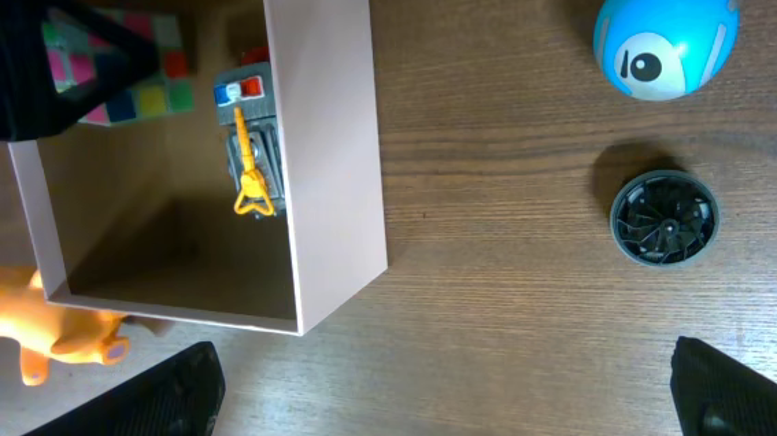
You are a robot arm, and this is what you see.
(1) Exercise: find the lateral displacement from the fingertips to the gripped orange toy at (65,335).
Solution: 29.0 centimetres to the left.
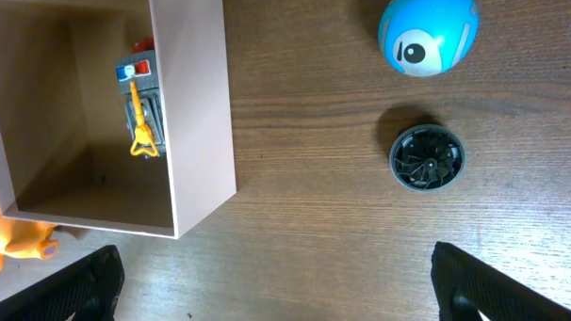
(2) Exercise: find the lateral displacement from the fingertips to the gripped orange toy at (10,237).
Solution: 29.3 centimetres to the left.
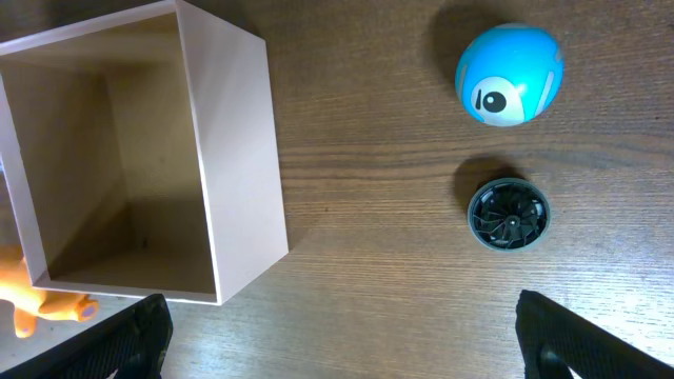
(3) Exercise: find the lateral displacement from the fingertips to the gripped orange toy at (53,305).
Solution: 28.8 centimetres to the left.
